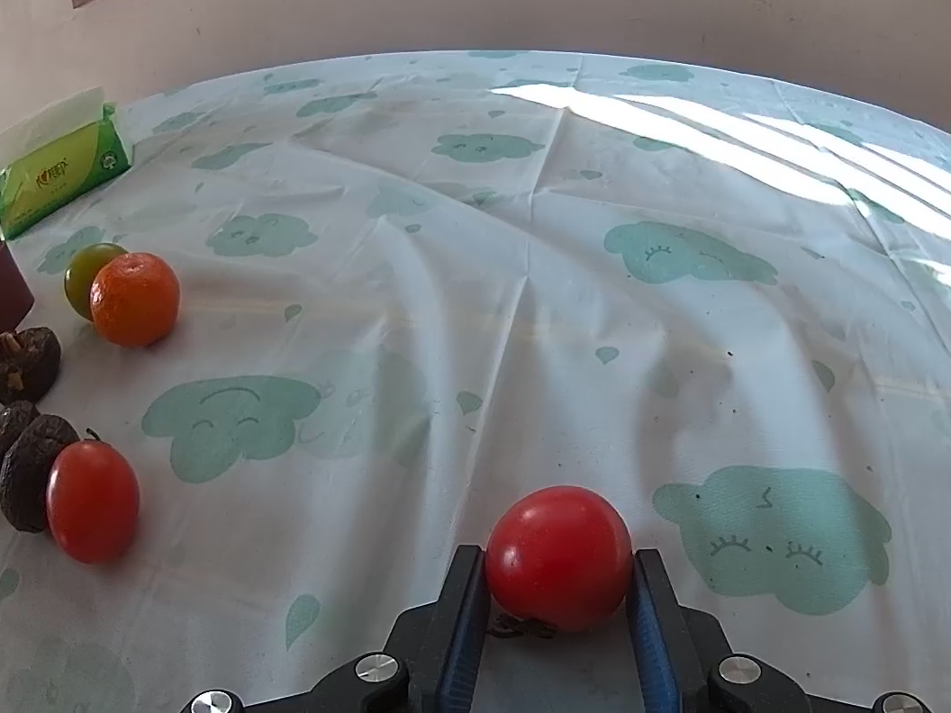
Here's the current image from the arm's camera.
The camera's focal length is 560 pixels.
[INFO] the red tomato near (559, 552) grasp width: 30 millimeters
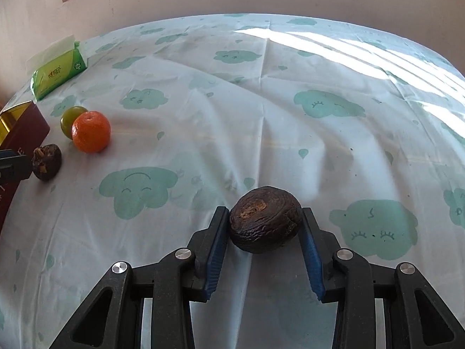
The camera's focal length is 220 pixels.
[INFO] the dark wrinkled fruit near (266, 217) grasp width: 38 millimeters
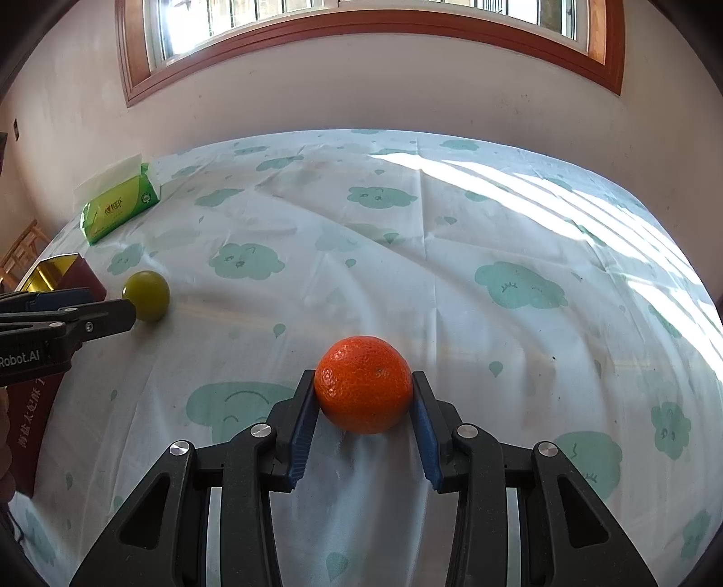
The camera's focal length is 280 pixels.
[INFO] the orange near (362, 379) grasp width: 38 millimeters
